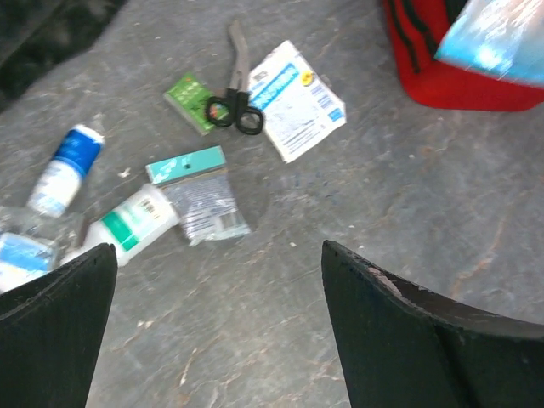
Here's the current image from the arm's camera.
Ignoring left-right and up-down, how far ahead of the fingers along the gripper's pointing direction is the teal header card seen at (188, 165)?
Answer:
180 mm.
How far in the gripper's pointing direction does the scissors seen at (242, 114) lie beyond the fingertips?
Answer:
226 mm.
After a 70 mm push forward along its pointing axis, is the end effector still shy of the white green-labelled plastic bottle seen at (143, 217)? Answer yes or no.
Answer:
Yes.
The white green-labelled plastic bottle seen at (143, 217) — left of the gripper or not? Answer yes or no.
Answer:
Yes.
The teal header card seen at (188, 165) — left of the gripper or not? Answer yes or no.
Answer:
Yes.
